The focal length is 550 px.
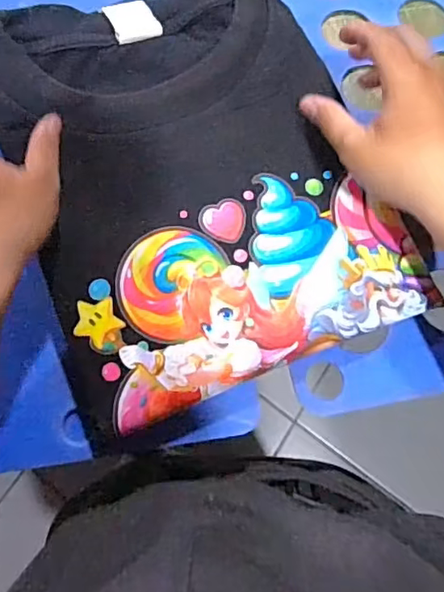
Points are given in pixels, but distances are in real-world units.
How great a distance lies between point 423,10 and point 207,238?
27.4 cm

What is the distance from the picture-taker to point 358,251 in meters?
0.345

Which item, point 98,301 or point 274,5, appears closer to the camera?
point 98,301

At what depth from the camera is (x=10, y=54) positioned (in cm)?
30.8

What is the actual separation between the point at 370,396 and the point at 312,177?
13.9cm

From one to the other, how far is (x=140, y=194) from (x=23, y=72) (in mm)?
106

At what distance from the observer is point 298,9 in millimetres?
411

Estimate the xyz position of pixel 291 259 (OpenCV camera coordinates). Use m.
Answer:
(0.040, -0.024, 0.337)

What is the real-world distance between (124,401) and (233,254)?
10.4cm

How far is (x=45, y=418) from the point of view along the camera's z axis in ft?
1.151

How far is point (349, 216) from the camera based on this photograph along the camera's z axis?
0.346 meters

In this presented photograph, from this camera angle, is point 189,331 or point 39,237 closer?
point 39,237

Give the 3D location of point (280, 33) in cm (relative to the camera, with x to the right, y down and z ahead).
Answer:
(4.2, -18.0, 35.9)

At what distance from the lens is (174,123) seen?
336 millimetres

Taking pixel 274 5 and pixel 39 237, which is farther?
pixel 274 5

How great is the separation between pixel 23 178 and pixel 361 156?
187 millimetres

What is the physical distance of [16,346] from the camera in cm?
34.4

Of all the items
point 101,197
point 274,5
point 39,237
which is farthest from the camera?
point 274,5

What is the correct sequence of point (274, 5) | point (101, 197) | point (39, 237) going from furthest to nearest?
1. point (274, 5)
2. point (101, 197)
3. point (39, 237)

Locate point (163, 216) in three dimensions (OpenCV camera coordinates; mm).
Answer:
(-35, -49, 331)

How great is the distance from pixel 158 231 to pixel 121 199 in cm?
3.0

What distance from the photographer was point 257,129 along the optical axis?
346mm

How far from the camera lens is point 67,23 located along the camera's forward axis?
319mm
